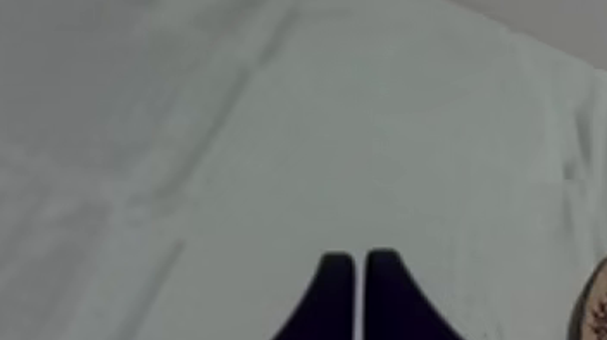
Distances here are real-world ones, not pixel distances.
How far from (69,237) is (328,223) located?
0.151m

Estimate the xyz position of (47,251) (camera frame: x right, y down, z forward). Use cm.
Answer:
(-13.1, 4.3, 32.2)

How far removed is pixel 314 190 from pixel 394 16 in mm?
257

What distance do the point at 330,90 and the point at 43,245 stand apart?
9.73 inches

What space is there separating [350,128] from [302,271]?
140 mm

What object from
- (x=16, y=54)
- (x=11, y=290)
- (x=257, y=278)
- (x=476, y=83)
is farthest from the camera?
(x=476, y=83)

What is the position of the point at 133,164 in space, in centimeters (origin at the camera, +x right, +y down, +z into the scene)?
(-9.9, -0.2, 38.3)

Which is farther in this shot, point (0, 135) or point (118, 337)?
point (0, 135)

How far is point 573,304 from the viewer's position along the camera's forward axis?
40.5cm

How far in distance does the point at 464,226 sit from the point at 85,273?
0.241m

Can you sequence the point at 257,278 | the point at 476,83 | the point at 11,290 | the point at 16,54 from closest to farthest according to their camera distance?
the point at 11,290
the point at 257,278
the point at 16,54
the point at 476,83

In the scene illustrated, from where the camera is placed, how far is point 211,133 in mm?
421

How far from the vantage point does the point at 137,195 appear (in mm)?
367

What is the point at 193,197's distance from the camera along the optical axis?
379 millimetres

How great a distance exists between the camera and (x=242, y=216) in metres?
0.380

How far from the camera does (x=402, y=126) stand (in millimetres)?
487

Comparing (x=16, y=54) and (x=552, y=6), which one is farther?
(x=552, y=6)

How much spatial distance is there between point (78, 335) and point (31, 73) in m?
0.194

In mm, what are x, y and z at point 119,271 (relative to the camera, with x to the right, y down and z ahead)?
(-93, 52, 328)

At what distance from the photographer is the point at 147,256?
0.339 m

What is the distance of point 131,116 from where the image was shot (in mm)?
411

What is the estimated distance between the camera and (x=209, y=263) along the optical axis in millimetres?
349
